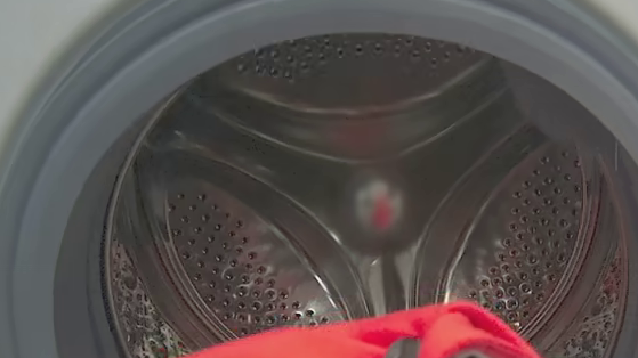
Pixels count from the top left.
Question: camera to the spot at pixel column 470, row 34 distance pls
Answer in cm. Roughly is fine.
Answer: Approx. 21 cm

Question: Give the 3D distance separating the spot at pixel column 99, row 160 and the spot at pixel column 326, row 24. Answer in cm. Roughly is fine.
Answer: Approx. 10 cm

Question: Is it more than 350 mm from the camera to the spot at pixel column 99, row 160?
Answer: Nope

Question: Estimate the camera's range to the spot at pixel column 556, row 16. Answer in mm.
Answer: Approx. 199 mm

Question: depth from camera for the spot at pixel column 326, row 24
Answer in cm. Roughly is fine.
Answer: Approx. 21 cm

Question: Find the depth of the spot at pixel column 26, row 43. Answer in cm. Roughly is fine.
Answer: Approx. 22 cm

